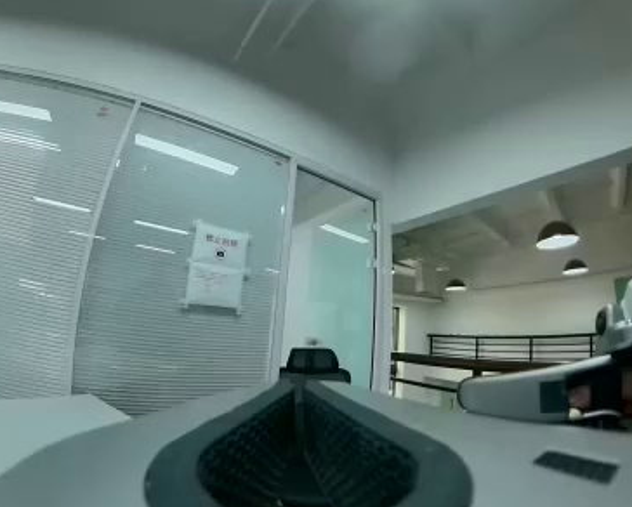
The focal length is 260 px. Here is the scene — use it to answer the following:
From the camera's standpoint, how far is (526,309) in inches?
206.46

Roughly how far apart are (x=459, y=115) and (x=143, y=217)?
8.698 feet

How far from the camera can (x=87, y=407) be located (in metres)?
0.770

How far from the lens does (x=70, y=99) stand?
105.5cm

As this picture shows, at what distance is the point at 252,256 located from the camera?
1.634m

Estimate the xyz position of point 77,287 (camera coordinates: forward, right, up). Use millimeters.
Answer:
(1001, -1177, -175)

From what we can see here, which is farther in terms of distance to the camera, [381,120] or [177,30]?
[381,120]

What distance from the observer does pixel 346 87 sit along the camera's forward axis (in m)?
2.558

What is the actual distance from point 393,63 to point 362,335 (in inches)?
108.34

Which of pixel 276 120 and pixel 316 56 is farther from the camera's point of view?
pixel 316 56

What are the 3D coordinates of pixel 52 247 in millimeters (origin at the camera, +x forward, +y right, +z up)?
(952, -1311, 25)

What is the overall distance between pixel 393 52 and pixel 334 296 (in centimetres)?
249.2

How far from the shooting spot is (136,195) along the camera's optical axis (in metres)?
1.257

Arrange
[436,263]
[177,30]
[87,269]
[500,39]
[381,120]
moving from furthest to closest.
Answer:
[436,263], [381,120], [500,39], [177,30], [87,269]

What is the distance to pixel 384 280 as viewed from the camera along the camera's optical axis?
2327mm

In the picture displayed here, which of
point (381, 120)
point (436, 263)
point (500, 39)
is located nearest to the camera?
point (500, 39)

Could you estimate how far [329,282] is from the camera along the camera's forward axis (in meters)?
2.077

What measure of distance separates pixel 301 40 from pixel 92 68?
192.9 centimetres

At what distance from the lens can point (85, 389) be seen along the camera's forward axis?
0.931m

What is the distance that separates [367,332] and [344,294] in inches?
16.04

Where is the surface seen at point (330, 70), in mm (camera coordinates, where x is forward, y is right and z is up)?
(2445, 182, 1949)

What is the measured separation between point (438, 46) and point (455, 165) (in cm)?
130.5

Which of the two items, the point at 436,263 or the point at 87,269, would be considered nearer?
the point at 87,269
